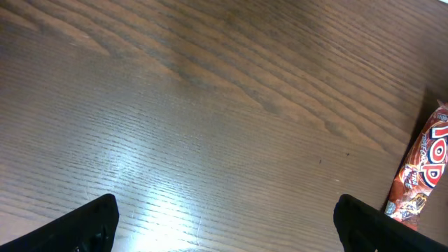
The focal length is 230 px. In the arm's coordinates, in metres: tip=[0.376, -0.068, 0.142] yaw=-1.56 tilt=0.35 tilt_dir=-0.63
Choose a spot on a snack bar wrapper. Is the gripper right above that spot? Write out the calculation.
Snack bar wrapper: at (418, 176)
Spot straight below the gripper: (194, 133)
Offset right in the image: about 0.279 m
Offset up in the image: about -0.059 m
Image right, in the arm's axes = (cos(yaw), sin(yaw)) = (cos(-1.56), sin(-1.56)) = (0.011, -1.000)
Image up, in the arm's axes = (-sin(yaw), cos(yaw)) = (1.000, 0.011)
Move = offset right * image right + offset up * image up = 0.279 * (0.011, -1.000) + (-0.059) * (1.000, 0.011) = (-0.056, -0.280) m
New position = tip + move = (0.376, -0.068) + (-0.056, -0.280) = (0.320, -0.348) m
Distance to move = sqrt((-0.056)^2 + (-0.280)^2) = 0.286 m
Lined up (within 0.02 m)? 0.286 >= 0.02, so no
